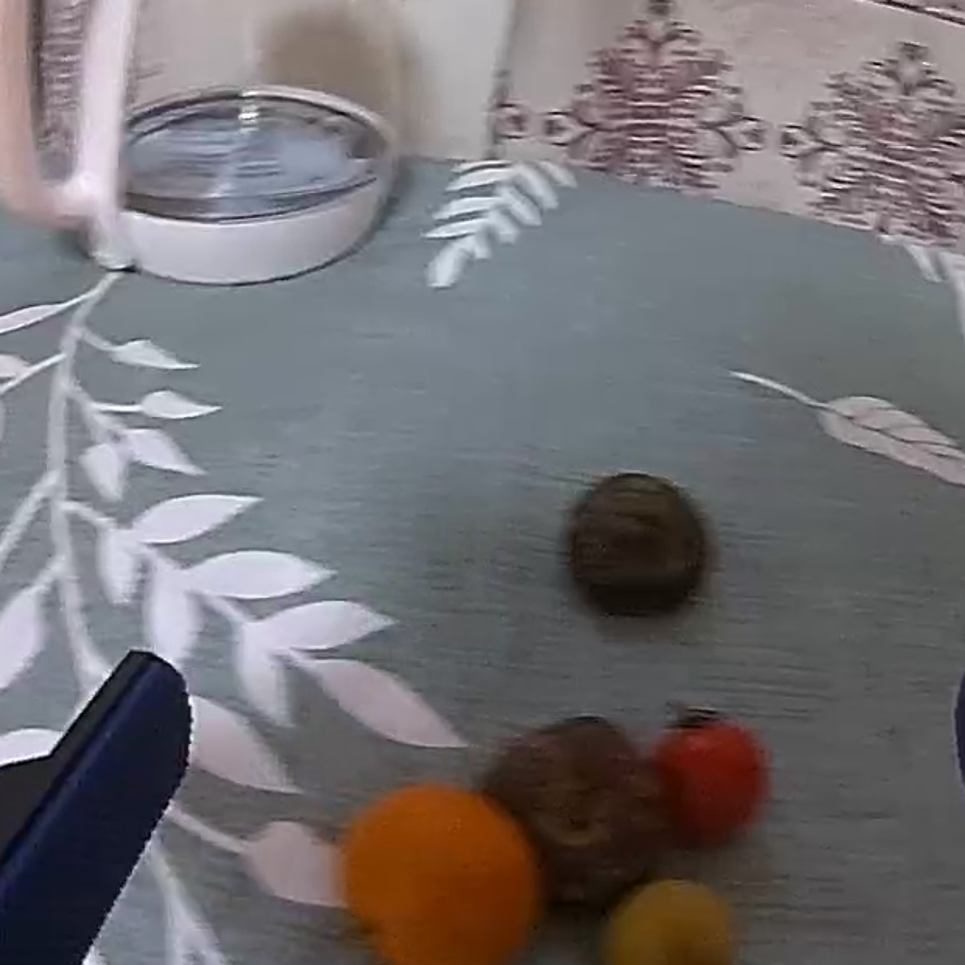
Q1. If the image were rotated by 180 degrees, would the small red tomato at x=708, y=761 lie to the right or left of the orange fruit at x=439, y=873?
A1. Left

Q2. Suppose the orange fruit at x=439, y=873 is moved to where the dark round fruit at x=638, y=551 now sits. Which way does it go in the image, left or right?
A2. Right

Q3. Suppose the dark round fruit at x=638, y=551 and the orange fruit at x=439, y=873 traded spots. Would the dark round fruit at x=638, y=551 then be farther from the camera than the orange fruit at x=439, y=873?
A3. No

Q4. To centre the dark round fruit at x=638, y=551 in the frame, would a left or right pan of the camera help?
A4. Right

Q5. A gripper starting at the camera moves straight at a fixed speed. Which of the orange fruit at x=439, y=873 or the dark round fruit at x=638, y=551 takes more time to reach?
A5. The dark round fruit

